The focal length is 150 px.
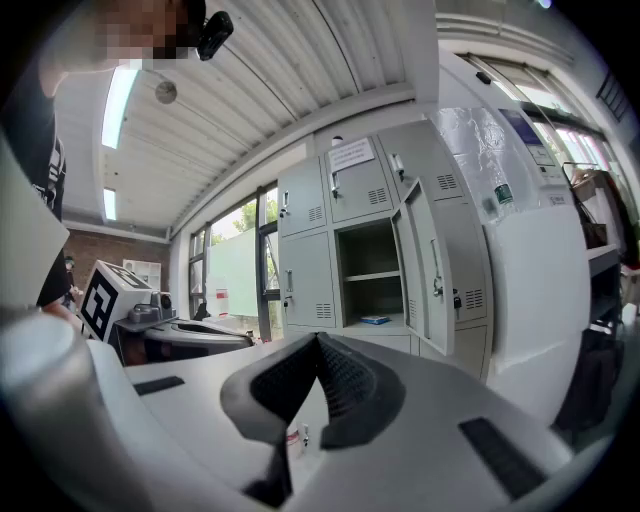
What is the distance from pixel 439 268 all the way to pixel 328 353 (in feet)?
1.100

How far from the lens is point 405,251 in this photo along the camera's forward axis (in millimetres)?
481

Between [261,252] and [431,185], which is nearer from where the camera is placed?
[431,185]

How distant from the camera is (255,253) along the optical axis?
5.984 feet

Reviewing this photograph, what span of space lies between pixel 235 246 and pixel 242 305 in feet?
2.974

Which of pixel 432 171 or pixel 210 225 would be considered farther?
pixel 210 225

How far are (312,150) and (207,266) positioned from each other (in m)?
2.703

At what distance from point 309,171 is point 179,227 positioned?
12.660ft

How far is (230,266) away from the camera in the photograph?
7.131 ft

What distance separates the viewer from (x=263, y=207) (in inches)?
76.43

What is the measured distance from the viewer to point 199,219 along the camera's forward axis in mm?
2567

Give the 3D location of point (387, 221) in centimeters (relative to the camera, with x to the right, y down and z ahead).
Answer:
(27.8, -14.6, 57.6)

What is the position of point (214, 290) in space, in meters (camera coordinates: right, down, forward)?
(-1.112, 0.353, 1.397)

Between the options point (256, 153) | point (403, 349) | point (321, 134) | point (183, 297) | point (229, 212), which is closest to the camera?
point (403, 349)

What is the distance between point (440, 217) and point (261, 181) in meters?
2.138

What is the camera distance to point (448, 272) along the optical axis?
265 mm

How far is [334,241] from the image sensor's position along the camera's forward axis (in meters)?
0.647

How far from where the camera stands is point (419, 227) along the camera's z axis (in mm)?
368

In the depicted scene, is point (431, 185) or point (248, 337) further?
point (431, 185)

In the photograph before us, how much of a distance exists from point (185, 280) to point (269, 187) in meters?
2.902

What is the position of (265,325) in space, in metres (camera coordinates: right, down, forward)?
(-0.637, 0.809, 1.645)

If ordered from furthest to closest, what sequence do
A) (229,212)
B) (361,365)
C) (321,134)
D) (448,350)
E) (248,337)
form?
1. (229,212)
2. (321,134)
3. (448,350)
4. (248,337)
5. (361,365)

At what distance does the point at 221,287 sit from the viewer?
4.761 ft
